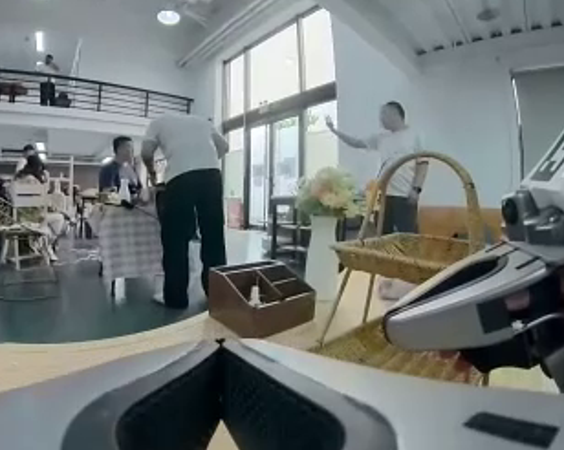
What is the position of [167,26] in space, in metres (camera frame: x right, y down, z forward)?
(-2.381, -4.555, 5.011)

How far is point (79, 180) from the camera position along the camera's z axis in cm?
480.6

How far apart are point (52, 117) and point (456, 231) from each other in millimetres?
6667

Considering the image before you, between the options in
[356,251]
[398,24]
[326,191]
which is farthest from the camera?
[398,24]

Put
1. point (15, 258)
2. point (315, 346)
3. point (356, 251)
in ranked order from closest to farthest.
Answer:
point (356, 251) < point (315, 346) < point (15, 258)

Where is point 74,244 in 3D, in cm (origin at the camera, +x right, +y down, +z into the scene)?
(-280.3, 30.5, 308.7)

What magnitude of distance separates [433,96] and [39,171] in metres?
4.595

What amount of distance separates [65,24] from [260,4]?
12.782 feet

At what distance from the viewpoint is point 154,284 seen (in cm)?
207.8

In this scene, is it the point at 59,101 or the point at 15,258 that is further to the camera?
the point at 59,101

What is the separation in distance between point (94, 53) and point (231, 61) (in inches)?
119.42

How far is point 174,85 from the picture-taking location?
563.1cm

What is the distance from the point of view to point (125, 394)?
5.8 centimetres

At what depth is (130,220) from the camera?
64.53 inches

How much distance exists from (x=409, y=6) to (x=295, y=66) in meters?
2.718

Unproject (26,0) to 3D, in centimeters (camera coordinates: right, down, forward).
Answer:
(-448.7, -428.4, 277.1)

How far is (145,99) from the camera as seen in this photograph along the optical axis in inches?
205.16

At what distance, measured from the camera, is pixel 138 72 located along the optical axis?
4.971m

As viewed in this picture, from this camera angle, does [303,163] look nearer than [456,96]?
No

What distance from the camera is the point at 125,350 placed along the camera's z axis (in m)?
0.412

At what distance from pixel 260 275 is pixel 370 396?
0.572 metres

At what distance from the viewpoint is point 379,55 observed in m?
3.510

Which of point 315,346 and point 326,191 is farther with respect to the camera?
point 326,191
